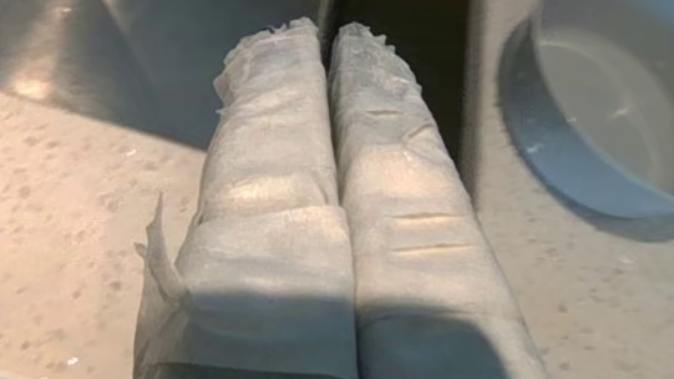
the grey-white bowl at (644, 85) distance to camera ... 41.0 centimetres
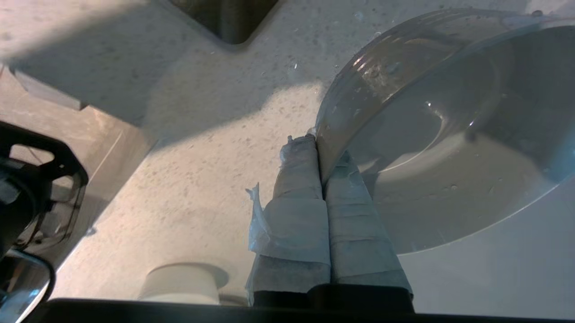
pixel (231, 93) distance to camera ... 23.2 centimetres
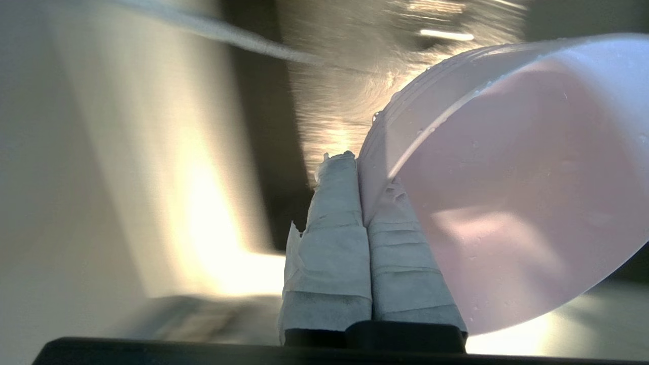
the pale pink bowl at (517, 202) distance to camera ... 18.4 centimetres
